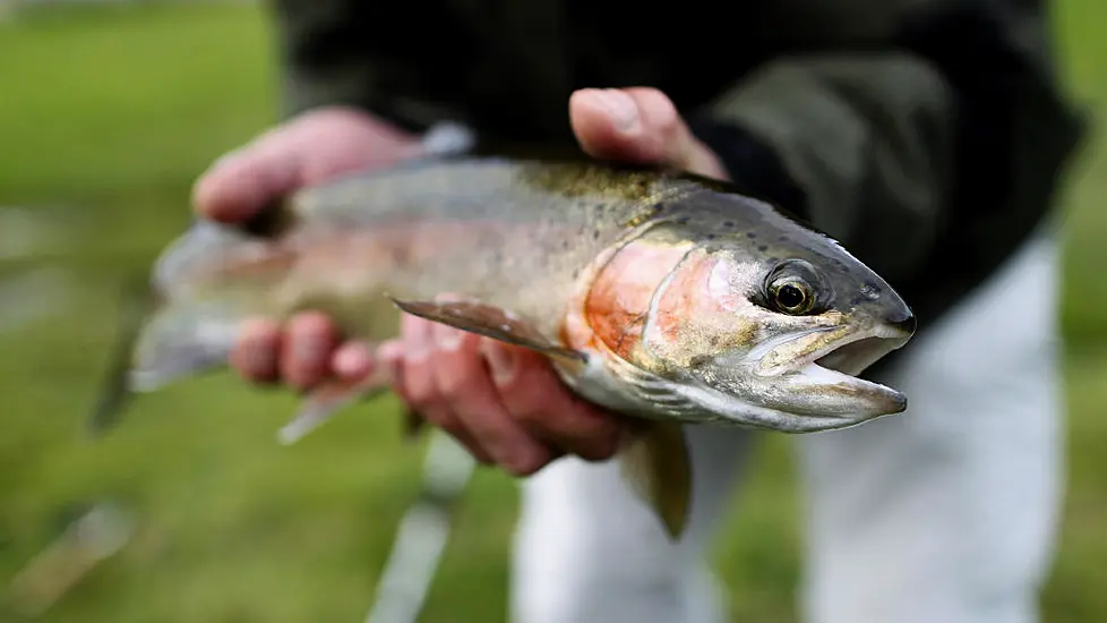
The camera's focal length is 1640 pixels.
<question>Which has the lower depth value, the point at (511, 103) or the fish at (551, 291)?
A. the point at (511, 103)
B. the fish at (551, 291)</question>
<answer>B.</answer>
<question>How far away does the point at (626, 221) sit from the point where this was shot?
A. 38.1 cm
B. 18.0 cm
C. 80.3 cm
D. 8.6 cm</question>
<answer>C.</answer>
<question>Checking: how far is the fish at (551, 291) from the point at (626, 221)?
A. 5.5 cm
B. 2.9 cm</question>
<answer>A.</answer>
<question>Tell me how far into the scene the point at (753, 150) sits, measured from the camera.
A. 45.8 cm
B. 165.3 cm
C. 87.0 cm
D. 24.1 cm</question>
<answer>C.</answer>
